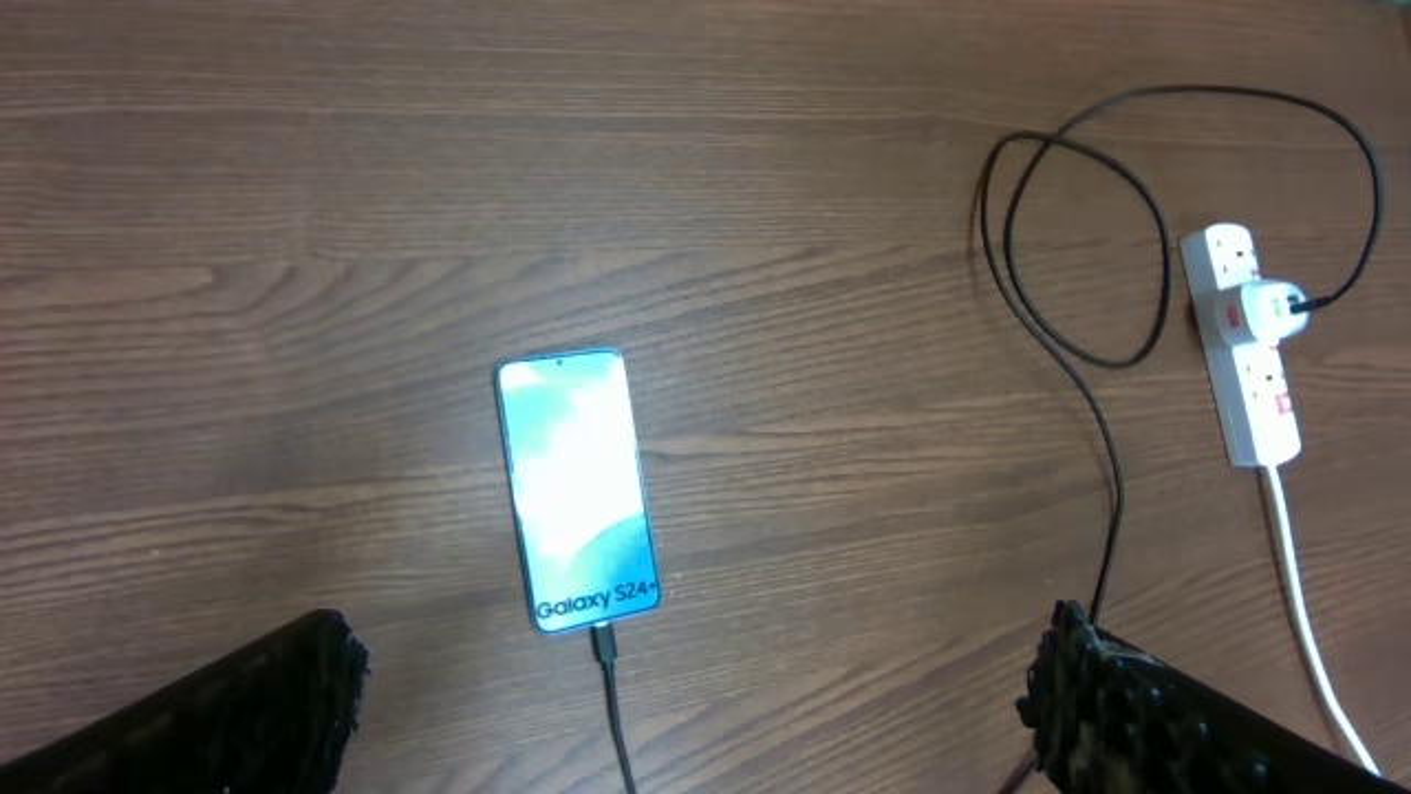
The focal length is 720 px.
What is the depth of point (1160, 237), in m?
0.62
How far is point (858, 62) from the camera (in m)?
0.54
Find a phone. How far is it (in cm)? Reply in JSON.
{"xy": [565, 404], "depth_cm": 42.3}
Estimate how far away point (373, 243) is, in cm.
40.8
